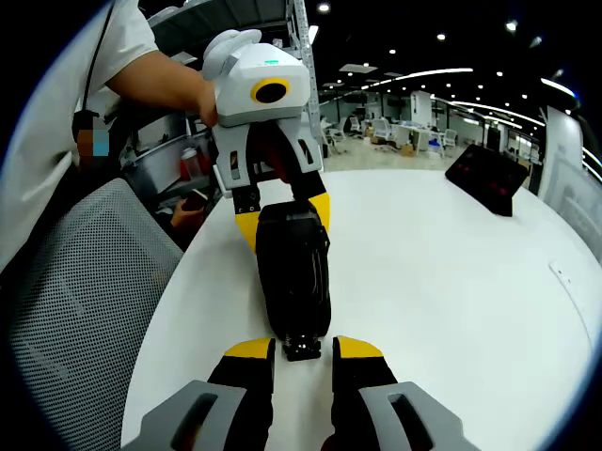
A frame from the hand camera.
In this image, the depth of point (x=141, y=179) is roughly 75.8 cm.
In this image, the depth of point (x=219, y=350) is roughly 13.1 cm.
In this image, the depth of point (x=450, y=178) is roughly 41.1 cm.
